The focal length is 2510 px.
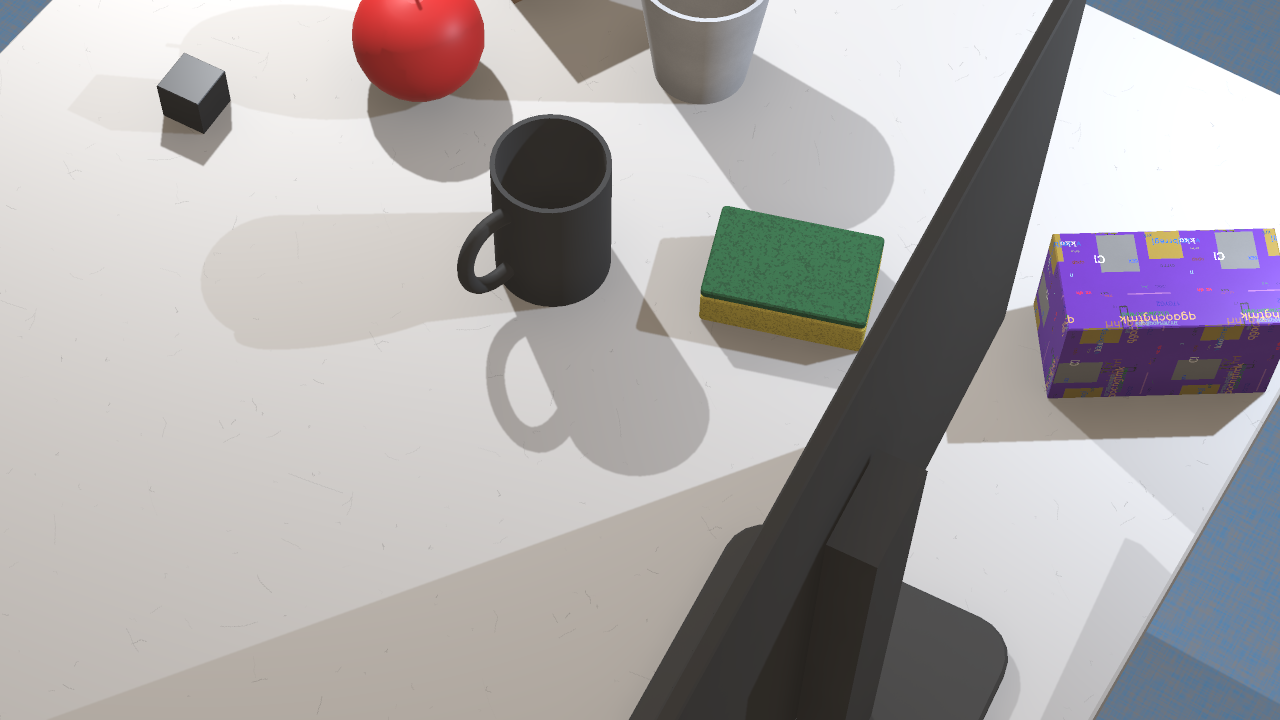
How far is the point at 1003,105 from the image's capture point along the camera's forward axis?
109.9 centimetres

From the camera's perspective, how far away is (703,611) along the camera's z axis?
4.556 ft

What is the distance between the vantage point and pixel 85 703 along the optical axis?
1.365m

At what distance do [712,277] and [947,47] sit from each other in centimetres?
25.6

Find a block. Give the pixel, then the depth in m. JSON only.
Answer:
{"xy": [194, 93], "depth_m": 1.547}

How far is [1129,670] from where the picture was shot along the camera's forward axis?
228.8 centimetres

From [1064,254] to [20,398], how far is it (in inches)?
24.07

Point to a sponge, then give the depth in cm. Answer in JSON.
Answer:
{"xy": [791, 278], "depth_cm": 148.0}

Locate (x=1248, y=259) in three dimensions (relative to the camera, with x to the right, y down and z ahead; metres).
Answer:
(0.349, -0.058, 1.439)

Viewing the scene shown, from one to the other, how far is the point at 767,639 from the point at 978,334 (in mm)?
312

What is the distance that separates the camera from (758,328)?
1.493 m

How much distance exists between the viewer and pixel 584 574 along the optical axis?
4.628 feet

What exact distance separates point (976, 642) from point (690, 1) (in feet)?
1.521

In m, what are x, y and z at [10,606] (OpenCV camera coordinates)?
(-0.350, 0.137, 1.395)

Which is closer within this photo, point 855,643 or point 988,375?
point 855,643

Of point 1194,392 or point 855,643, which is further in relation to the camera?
point 1194,392

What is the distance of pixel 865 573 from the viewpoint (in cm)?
111.1

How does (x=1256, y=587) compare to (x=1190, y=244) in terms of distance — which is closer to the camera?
(x=1190, y=244)

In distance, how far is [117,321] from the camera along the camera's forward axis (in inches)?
58.83
